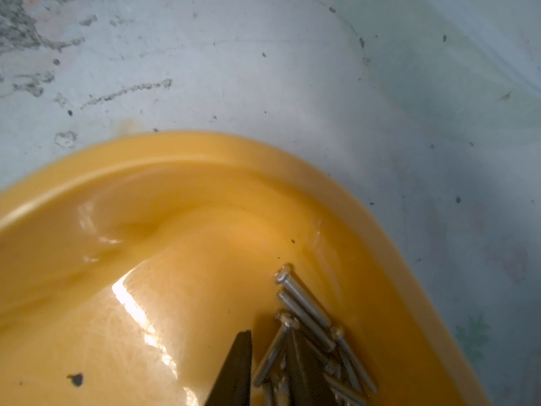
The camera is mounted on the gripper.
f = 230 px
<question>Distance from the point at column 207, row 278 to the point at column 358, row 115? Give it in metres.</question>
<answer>0.107</answer>
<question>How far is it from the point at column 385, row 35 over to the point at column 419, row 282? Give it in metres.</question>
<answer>0.124</answer>
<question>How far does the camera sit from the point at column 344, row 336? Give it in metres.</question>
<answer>0.108</answer>
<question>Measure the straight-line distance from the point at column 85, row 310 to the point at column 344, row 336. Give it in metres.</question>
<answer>0.115</answer>
